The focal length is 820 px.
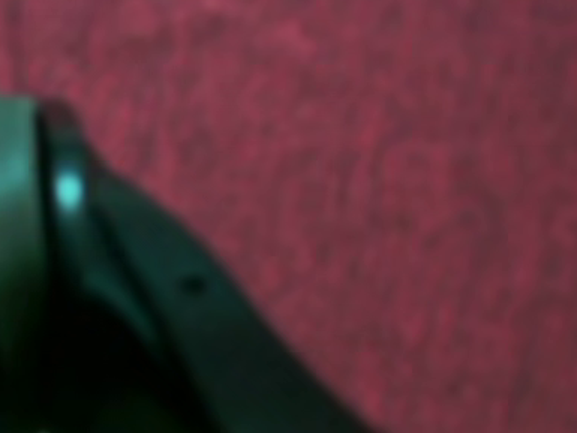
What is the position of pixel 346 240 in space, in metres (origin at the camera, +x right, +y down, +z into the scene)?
(0.008, 0.004, 0.129)

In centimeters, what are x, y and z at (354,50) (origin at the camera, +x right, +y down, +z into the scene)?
(0.9, -2.4, 13.0)

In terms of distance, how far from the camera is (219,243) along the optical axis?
0.415 ft

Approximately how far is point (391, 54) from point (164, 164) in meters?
0.04

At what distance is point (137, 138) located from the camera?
0.12m

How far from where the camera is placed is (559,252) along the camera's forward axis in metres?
0.13

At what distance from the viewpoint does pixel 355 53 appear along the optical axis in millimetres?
130

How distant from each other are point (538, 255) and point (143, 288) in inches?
2.77

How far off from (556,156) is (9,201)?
0.08 meters

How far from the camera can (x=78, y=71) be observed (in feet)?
0.40

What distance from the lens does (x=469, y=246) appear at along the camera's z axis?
132mm

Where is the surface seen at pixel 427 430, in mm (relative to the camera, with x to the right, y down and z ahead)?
(19, 31, 131)

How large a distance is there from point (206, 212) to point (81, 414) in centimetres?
4.1

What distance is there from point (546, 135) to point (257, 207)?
0.135 ft

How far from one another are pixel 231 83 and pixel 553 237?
0.05 m

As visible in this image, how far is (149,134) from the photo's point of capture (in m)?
0.12

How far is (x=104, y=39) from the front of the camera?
12.3 centimetres

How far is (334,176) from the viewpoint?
0.13m
